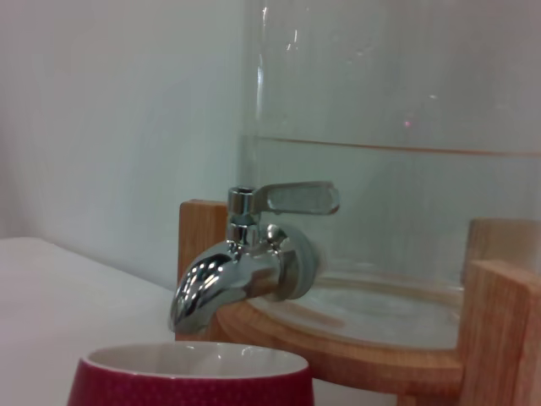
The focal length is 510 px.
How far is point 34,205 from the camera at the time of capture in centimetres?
75.3

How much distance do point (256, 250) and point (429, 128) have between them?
85 millimetres

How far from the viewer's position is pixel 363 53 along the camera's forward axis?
0.657 ft

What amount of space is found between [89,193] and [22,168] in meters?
0.171

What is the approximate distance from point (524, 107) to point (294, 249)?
0.120 meters

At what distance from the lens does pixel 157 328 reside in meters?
0.489

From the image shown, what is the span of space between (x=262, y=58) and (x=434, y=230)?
4.07 inches

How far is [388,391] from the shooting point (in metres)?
0.201

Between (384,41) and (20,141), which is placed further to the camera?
(20,141)

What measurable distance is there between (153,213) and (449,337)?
0.431 m

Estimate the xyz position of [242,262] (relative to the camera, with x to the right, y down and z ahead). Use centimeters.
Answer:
(-1.3, 2.2, 20.2)

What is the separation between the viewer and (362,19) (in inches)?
7.81

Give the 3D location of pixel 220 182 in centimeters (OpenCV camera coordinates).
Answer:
(-5.6, -2.4, 51.1)

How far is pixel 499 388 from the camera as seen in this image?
18.4 centimetres

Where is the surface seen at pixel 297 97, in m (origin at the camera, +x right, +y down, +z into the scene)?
(0.009, -0.045, 0.211)

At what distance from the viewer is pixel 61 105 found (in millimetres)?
671

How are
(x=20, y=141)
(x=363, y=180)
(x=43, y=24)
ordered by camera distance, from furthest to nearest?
(x=20, y=141)
(x=43, y=24)
(x=363, y=180)

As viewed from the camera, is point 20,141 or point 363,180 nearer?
point 363,180

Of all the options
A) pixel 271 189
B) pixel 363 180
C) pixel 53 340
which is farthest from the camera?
pixel 53 340

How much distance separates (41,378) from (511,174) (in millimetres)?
352

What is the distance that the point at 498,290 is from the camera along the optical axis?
0.183 metres

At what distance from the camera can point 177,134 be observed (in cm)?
53.8
